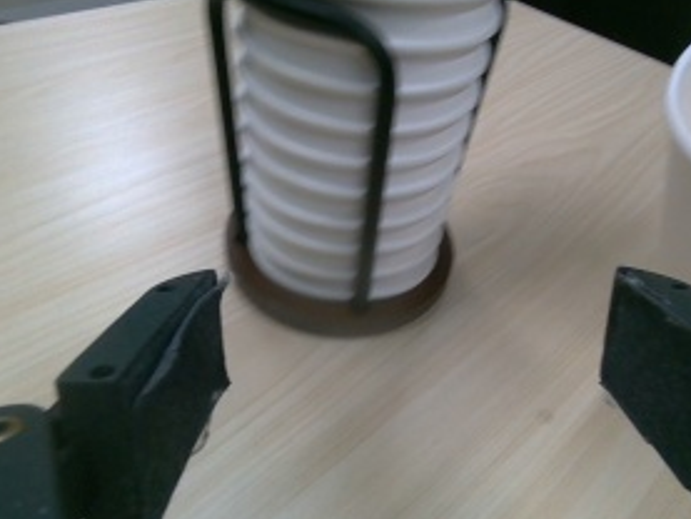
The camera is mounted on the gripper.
Which is at less depth: pixel (402, 505) or pixel (572, 395)? pixel (402, 505)
From this vantage point, how far off is pixel (487, 8)? 16.4 centimetres
Tell me how far into the scene pixel (320, 477) sits, measured from the camera. 18.4 centimetres
How far away from the viewer does pixel (540, 360) sit? 22.8 centimetres
What is the true 3D distance from pixel (320, 477) to pixel (430, 338)? 7.7 centimetres
Figure out whether pixel (133, 175) or pixel (430, 338) is nearer the camera. pixel (430, 338)
how far is pixel (402, 505) from pixel (487, 8) in real life 16.2 centimetres
